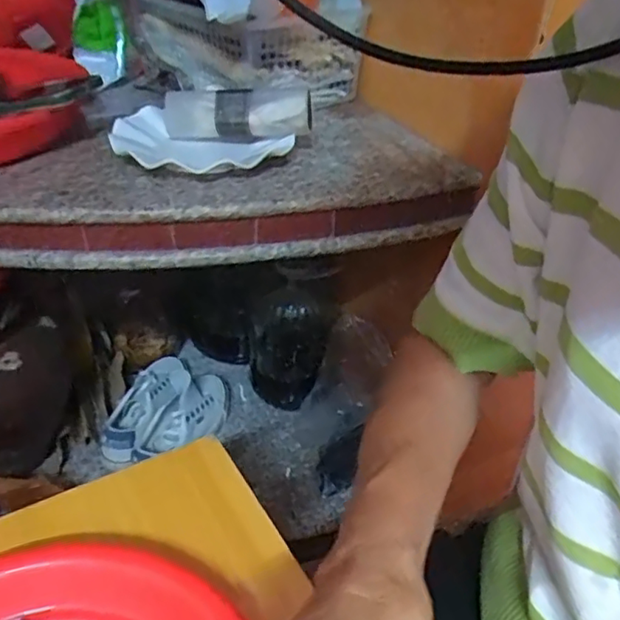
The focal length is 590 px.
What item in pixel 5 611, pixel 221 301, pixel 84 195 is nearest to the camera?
pixel 5 611

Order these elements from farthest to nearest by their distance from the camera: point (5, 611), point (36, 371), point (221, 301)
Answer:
point (221, 301) → point (36, 371) → point (5, 611)

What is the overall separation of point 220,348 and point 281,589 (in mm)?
817

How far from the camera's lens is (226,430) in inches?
37.42

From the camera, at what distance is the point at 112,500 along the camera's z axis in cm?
37.0

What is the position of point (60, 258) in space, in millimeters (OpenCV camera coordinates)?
(-223, -46, 524)

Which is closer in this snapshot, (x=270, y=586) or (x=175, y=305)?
(x=270, y=586)

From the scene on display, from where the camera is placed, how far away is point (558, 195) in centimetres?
27.4

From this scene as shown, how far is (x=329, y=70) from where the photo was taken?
731mm

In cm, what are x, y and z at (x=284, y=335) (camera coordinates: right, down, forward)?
(-4.1, 4.1, 95.4)

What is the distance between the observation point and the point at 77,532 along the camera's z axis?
350 mm

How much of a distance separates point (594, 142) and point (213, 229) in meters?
0.34

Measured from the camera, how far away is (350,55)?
2.454 ft

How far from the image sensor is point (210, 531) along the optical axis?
34.9cm

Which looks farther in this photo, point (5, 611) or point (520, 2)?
point (520, 2)

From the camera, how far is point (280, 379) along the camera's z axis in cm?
100.5

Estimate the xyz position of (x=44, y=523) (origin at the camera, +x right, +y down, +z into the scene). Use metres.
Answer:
(-0.160, 0.129, 0.352)

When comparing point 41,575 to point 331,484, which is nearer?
point 41,575

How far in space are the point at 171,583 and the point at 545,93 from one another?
12.15 inches

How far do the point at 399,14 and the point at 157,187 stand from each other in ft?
1.45

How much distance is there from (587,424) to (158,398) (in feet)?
2.58

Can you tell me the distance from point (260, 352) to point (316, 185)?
490 mm

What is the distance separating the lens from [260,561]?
0.33 meters
